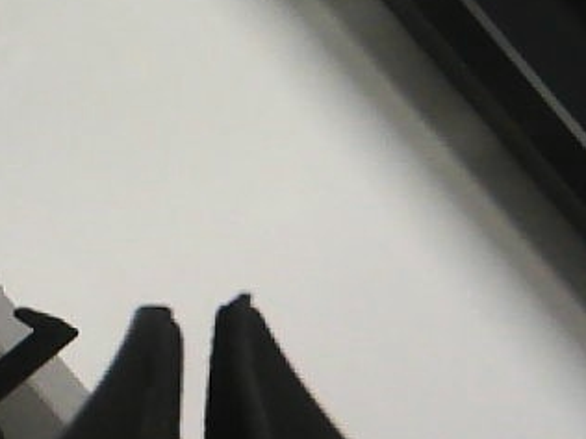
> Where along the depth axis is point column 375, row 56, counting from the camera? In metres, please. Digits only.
0.591
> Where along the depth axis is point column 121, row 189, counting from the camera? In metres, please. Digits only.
0.581
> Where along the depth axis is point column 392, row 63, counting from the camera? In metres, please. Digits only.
0.593
